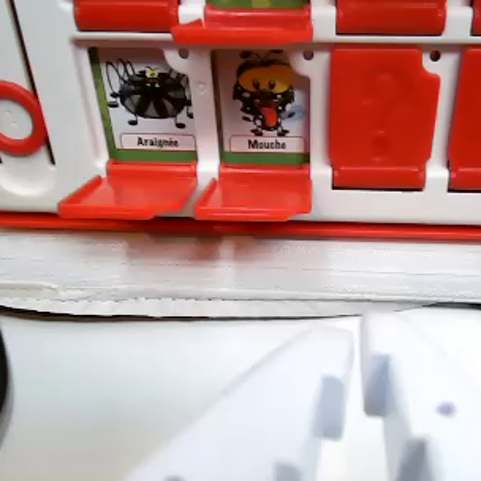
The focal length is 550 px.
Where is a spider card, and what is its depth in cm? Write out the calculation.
Pixel: (146, 111)
Endpoints: (100, 109), (191, 98)
Span in the image = √((191 − 100)² + (109 − 98)²) = 92 px
Real span ≈ 2.7 cm
Depth = focal length × real span ÷ span in the image = 550 × 2.7 ÷ 92 = 16.1 cm
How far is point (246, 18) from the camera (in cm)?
13.2
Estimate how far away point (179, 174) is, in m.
0.155
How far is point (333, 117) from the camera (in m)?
0.145
